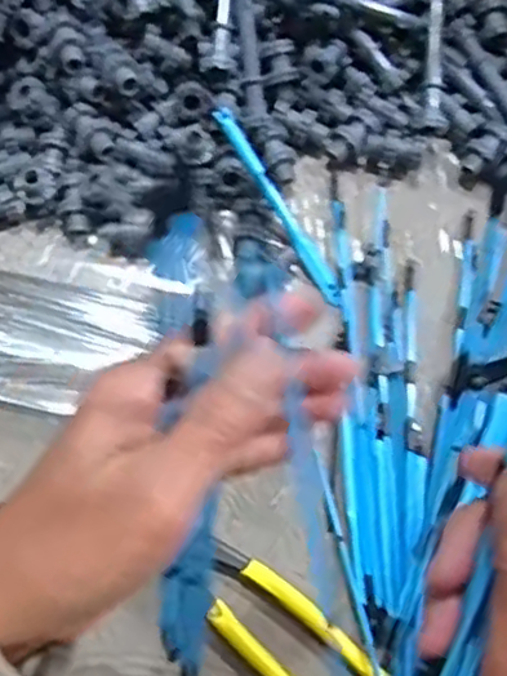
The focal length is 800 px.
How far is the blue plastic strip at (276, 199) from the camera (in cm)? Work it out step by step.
Edge pixels: (220, 107), (338, 305)
True span: about 14.7 cm
Span in the image = sqrt((338 - 220)^2 + (305 - 107)^2) = 230 px
Distance = focal length * true span / span in the image = 800 * 14.7 / 230 = 51.1 cm
